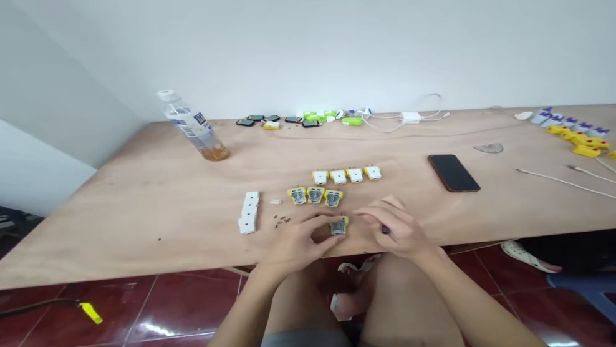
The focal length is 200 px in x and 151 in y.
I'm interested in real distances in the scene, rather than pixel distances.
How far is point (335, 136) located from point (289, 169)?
207 mm

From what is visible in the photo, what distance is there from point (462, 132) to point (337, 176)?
1.555 feet

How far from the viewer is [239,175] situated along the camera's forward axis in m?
0.50

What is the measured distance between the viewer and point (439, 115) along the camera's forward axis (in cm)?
64.2

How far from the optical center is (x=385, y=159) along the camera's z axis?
0.49 metres

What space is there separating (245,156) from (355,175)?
30.1 centimetres

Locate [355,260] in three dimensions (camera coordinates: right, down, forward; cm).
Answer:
(24.6, 59.9, 97.0)

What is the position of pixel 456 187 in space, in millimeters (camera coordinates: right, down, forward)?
(342, 43, 405)

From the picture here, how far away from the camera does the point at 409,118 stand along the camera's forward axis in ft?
2.06

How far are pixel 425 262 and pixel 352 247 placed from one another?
0.12 meters

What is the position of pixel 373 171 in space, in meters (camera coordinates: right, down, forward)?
(0.158, -0.005, 0.449)

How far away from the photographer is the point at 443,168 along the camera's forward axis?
0.45 metres

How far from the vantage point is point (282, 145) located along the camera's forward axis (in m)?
0.58

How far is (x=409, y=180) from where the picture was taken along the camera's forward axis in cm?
43.3

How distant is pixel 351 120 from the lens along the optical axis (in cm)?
64.1

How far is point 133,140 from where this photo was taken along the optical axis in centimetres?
64.0

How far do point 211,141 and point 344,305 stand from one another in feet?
3.15

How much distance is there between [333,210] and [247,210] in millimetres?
171
